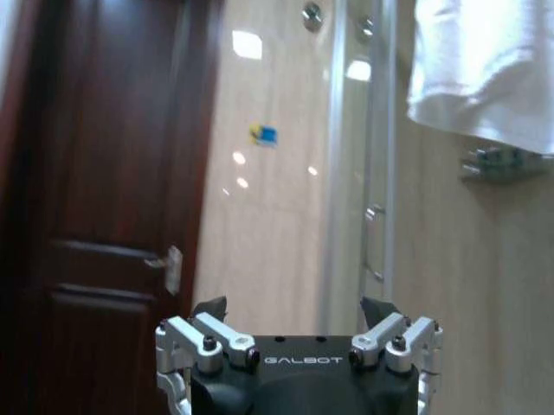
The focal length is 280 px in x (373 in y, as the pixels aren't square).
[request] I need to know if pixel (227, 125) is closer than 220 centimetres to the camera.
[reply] yes
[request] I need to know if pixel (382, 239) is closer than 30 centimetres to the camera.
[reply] no
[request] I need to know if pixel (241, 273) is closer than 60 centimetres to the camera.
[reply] no
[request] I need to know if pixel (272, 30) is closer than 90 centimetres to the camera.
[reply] no
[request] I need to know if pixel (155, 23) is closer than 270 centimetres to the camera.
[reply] yes
